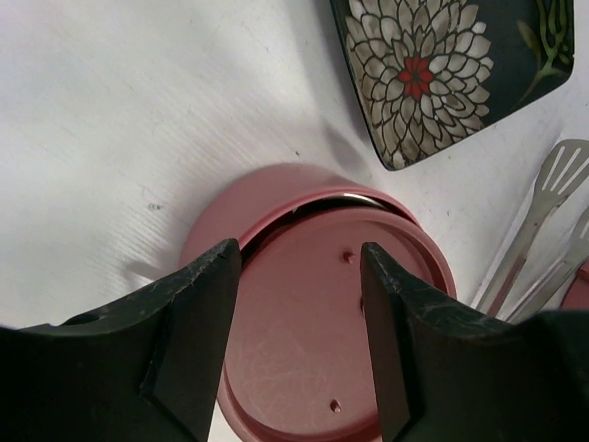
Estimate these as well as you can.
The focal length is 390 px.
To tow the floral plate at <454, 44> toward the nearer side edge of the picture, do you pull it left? No.
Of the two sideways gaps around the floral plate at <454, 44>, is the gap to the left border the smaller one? No.
